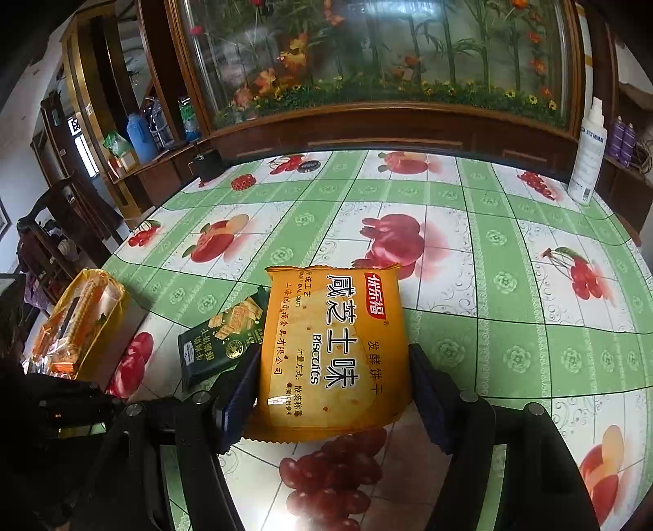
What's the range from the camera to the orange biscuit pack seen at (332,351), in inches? 4.0 in
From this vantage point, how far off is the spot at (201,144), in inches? 41.0 in
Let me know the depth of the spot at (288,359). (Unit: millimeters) 101 mm
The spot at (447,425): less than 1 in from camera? no
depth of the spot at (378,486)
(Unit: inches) 3.8 in
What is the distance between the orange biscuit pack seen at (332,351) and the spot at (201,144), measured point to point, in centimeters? 138.4 cm
